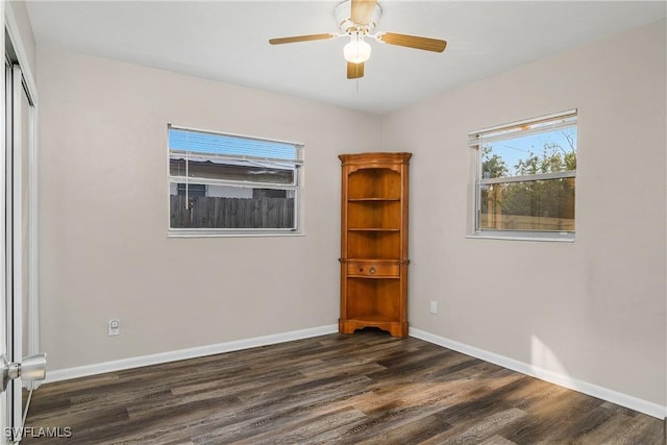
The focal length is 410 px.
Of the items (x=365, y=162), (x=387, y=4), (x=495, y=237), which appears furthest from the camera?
(x=365, y=162)

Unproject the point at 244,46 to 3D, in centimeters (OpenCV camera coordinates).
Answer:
(-65, -129, 300)

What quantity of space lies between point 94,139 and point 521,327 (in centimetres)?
373

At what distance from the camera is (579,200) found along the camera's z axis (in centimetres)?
297

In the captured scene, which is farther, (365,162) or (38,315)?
(365,162)

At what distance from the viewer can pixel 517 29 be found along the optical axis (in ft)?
8.93

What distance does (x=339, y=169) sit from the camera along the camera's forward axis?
4.48 metres

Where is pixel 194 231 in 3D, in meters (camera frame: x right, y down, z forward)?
(-1.27, 0.09, 3.73)

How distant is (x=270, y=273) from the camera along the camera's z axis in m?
4.05

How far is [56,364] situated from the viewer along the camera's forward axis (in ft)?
10.1

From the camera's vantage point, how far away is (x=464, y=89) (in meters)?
3.81

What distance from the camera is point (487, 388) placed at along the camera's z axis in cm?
301

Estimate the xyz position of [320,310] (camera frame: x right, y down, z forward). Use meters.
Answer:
(-0.14, 0.93, 4.37)

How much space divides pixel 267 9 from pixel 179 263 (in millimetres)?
2180

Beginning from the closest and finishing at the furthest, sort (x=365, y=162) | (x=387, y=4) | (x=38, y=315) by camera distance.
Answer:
(x=387, y=4) → (x=38, y=315) → (x=365, y=162)

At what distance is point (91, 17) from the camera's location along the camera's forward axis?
2621 mm

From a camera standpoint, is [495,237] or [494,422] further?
[495,237]

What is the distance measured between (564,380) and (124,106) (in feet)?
13.2

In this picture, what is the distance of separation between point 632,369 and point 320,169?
309 centimetres

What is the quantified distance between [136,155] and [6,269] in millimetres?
1461

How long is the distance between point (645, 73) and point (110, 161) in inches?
153

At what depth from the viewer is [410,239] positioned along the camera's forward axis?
14.5ft
